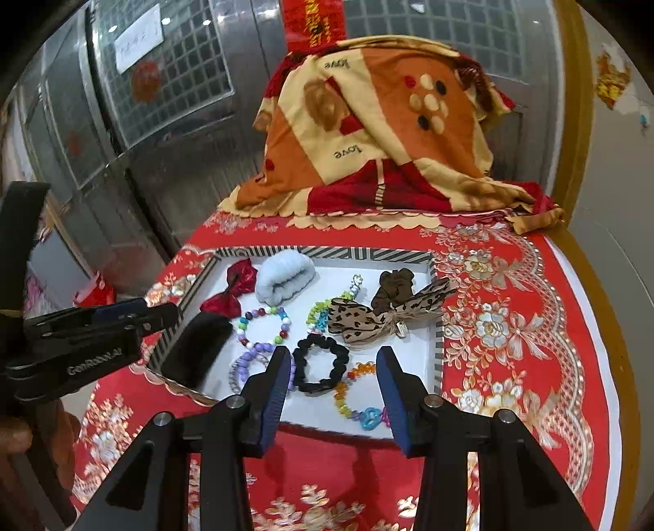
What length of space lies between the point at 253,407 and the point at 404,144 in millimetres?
504

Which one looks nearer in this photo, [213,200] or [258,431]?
[258,431]

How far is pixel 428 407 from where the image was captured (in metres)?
0.075

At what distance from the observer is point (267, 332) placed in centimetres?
29.9

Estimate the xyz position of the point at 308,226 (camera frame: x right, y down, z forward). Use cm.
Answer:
(-3.8, -11.5, 45.0)

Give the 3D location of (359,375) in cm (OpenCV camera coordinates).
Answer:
(3.1, 8.8, 24.5)

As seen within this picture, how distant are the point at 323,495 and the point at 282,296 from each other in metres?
0.236

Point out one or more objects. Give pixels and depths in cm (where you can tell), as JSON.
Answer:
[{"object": "black fabric scrunchie", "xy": [321, 363], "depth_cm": 26.2}, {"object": "leopard-print fabric bow", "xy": [355, 322], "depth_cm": 25.8}, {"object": "multicoloured round-bead bracelet", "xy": [265, 322]}, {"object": "red floral tablecloth", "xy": [502, 326], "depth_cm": 25.0}]

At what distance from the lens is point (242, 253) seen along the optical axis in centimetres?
38.2

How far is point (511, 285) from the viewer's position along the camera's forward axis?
0.944 ft

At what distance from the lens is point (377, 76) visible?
0.395 meters

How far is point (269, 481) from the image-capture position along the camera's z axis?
0.181 meters

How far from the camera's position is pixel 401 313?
26.0cm

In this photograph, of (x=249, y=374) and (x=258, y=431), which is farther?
(x=249, y=374)

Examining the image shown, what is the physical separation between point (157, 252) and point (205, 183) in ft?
1.835

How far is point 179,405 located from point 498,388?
36.4cm

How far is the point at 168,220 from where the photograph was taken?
101.2cm

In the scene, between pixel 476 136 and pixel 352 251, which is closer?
pixel 352 251
